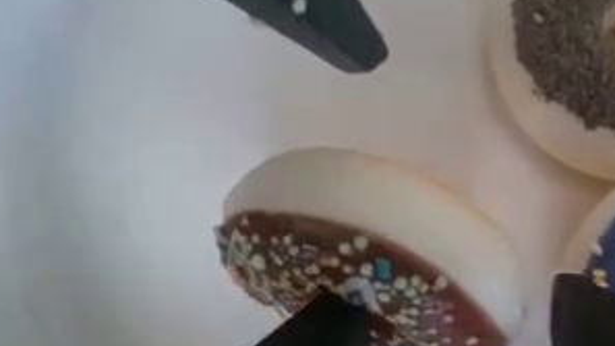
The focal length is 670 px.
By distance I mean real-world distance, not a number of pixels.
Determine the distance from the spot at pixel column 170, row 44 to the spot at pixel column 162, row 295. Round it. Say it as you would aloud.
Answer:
Five centimetres
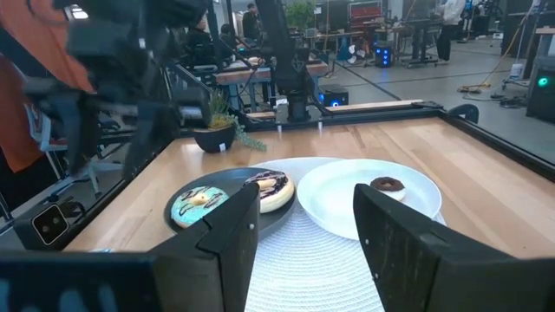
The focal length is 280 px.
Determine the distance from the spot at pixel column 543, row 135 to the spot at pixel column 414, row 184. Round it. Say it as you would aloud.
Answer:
Two hundred eighty-six centimetres
